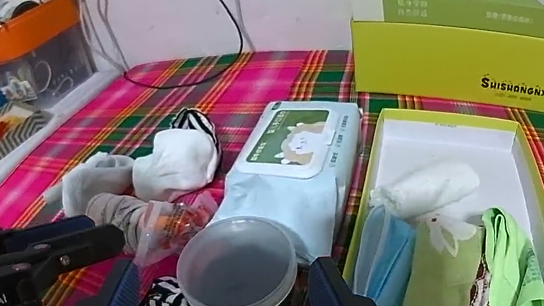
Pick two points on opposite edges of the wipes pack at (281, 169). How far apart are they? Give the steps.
Physical size ≈ 8.3 cm
Opposite edges: (238, 156), (348, 189)
Size in pixels = √((348 − 238)² + (189 − 156)²) = 115 px
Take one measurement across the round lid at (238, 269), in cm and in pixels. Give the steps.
Physical size ≈ 6.8 cm
Opposite edges: (177, 279), (296, 260)
Size in pixels = √((296 − 177)² + (279 − 260)²) = 121 px
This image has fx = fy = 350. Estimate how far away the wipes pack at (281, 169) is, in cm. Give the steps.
Depth = focal length × physical size ÷ size in pixels = 350 × 8.3 ÷ 115 = 25.3 cm
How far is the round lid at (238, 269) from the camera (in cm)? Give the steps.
Depth = focal length × physical size ÷ size in pixels = 350 × 6.8 ÷ 121 = 19.7 cm
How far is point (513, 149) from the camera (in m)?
0.26
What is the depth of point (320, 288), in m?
0.10
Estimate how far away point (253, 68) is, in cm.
55.2
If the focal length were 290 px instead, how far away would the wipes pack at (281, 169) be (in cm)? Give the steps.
Depth = focal length × physical size ÷ size in pixels = 290 × 8.3 ÷ 115 = 20.9 cm
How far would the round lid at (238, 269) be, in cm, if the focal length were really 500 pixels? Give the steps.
Depth = focal length × physical size ÷ size in pixels = 500 × 6.8 ÷ 121 = 28.1 cm
